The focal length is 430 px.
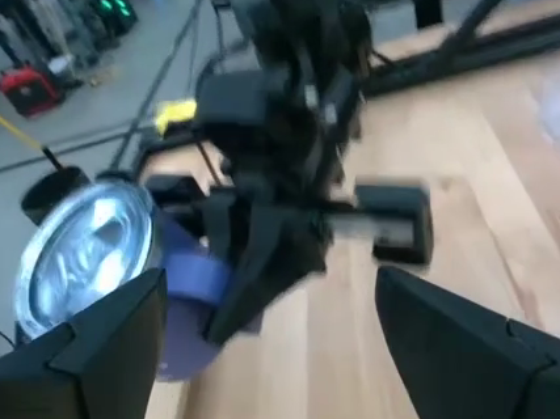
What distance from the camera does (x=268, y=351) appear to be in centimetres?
41.9

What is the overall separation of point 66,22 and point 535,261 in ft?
16.202

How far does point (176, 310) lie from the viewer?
211 mm

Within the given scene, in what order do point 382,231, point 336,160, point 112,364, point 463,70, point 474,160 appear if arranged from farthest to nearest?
1. point 463,70
2. point 474,160
3. point 336,160
4. point 382,231
5. point 112,364

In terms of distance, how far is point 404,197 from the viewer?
202 millimetres

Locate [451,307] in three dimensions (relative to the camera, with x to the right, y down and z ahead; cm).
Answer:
(3.2, 1.9, 8.4)

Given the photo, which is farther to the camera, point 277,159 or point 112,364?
point 277,159

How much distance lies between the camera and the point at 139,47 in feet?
13.962

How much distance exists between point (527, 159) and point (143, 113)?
2.961 metres

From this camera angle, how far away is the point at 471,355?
0.073 meters

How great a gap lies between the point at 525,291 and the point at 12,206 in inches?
116.03

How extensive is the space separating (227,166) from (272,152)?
0.032 meters

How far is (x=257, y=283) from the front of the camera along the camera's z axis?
0.222m

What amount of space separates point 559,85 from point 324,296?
0.414 meters

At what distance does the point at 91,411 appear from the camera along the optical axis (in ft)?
0.198

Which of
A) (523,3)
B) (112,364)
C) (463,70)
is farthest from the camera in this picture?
(523,3)

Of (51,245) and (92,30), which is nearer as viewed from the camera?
(51,245)

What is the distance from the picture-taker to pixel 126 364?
0.074m

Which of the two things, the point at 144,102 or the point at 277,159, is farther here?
the point at 144,102

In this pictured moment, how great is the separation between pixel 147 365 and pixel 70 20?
5.080 meters

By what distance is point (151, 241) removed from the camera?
21.6 centimetres

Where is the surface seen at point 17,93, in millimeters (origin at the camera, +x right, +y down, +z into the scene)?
(-2490, -1107, 3778)

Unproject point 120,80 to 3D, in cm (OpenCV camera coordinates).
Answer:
(-145.3, -117.3, 372.1)
